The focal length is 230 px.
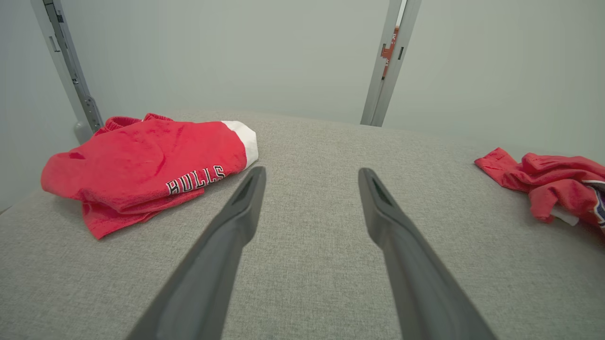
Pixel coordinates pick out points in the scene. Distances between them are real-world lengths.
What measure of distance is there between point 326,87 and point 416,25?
0.293 meters

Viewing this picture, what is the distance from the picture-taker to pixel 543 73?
25.71 inches

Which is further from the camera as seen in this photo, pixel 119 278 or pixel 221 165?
pixel 221 165

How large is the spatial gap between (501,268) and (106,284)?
0.350 metres

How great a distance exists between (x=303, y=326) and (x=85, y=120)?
2.629ft

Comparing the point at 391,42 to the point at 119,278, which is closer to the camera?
the point at 119,278

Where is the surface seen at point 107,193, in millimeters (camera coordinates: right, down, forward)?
(-170, 27, 196)

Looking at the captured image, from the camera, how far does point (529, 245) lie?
0.238 metres

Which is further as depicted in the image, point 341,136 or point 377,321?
point 341,136

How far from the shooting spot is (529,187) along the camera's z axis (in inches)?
11.79

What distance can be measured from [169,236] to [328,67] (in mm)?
633

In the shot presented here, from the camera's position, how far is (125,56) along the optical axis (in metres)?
0.708

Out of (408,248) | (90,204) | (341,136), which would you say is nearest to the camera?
(408,248)

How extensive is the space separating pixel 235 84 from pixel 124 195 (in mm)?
609

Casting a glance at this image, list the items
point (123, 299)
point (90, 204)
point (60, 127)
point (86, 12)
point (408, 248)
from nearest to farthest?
point (408, 248)
point (123, 299)
point (90, 204)
point (60, 127)
point (86, 12)

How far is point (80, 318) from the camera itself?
0.156 metres

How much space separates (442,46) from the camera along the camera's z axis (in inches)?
25.19

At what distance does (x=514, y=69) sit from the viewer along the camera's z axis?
2.147 feet

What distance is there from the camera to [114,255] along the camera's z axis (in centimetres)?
19.3

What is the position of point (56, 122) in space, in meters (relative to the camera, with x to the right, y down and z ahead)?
(-0.611, -0.101, 0.543)

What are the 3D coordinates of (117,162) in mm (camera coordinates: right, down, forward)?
(-196, -1, 240)

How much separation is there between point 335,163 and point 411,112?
1.813ft

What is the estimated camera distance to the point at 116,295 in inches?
6.68
